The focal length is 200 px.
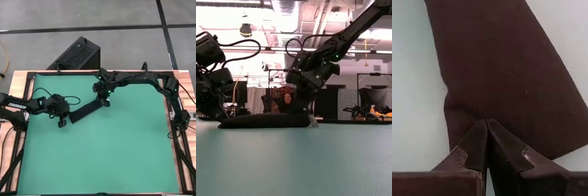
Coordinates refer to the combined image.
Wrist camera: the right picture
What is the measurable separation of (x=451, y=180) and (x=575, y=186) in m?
0.02

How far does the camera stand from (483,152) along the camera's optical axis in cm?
7.3

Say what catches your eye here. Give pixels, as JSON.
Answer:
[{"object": "cloth", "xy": [502, 62]}]

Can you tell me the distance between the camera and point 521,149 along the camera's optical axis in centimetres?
7.4

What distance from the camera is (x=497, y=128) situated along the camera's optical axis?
9.6 centimetres

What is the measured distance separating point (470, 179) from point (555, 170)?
34 millimetres

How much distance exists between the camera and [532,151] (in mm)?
74

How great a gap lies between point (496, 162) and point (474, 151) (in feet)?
0.05

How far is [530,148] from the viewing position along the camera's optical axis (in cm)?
7.6

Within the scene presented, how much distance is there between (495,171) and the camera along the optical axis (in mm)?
85

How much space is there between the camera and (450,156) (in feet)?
0.22

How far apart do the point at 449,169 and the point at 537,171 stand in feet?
0.08

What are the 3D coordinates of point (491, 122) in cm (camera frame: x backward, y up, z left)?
(-10.4, -1.2, 0.0)

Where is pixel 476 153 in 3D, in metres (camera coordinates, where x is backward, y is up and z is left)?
(-0.070, -0.019, 0.005)

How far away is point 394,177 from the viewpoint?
0.03m
